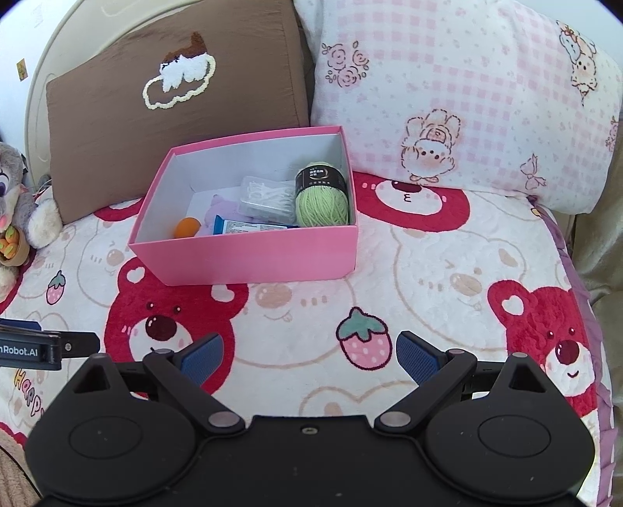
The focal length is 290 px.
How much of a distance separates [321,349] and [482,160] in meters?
0.408

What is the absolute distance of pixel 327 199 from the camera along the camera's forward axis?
368 millimetres

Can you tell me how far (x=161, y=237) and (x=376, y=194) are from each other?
349mm

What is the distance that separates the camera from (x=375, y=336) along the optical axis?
0.337m

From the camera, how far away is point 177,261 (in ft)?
1.132

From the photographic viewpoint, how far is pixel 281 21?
31.4 cm

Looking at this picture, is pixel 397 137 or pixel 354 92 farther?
pixel 397 137

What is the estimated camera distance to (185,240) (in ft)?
1.012

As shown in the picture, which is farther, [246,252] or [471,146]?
[471,146]

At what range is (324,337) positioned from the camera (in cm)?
34.4

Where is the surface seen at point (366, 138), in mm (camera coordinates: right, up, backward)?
(94, 210, -423)

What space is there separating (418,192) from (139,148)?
0.508 meters

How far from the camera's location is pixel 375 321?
34.6cm

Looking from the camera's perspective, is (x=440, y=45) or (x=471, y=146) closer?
(x=440, y=45)

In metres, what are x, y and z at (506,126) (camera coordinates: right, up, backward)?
(0.331, 0.238, -0.356)

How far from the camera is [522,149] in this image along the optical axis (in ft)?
1.219

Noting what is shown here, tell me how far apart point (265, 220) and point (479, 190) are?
38.5cm

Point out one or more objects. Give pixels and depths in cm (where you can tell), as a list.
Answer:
- pink checked pillow (467, 85): 32.9 cm
- clear packet (264, 197)
- brown pillow (116, 129): 41.2 cm
